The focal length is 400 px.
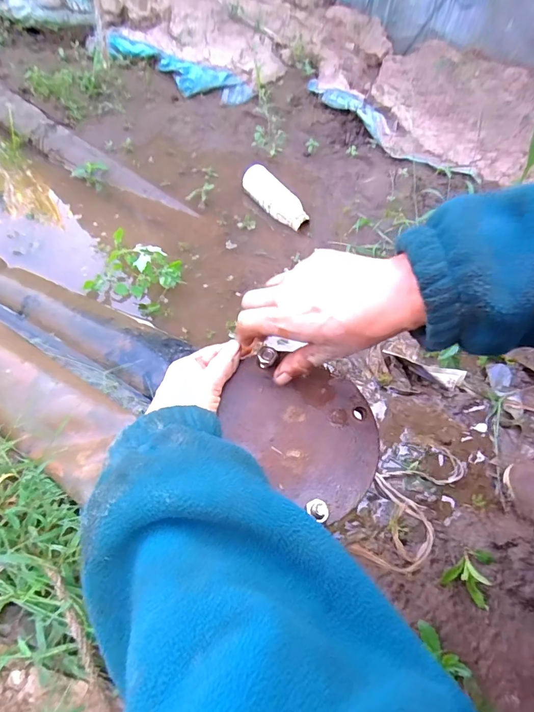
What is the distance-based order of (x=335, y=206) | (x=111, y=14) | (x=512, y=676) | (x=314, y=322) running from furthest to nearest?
(x=111, y=14)
(x=335, y=206)
(x=512, y=676)
(x=314, y=322)

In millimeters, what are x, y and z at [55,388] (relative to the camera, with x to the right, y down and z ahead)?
(-328, 51, 629)

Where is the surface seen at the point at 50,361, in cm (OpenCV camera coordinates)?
(-36.8, 0.9, 68.6)

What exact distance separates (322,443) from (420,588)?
29.7 cm

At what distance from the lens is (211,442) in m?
0.236

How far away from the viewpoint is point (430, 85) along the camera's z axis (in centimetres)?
122.7

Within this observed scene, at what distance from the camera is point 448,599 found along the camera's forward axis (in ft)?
1.577

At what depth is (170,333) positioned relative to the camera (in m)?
0.740

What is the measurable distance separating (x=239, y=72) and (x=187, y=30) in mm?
265

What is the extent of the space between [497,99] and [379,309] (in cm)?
138.7

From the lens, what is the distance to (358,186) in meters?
1.028

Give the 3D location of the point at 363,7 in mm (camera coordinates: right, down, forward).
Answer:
(334, -1214, 1409)

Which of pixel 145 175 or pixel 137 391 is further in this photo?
pixel 145 175

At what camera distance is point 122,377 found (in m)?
0.669

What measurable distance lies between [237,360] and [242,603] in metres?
0.194

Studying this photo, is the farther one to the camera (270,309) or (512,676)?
(512,676)

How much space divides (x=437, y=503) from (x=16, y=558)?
0.513m

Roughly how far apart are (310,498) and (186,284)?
0.593m

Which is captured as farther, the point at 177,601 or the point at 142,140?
the point at 142,140

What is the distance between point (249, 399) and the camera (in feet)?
1.100

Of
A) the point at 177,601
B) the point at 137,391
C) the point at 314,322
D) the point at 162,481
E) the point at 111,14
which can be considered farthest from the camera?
the point at 111,14

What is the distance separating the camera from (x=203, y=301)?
787 millimetres

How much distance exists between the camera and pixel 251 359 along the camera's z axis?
1.159 feet
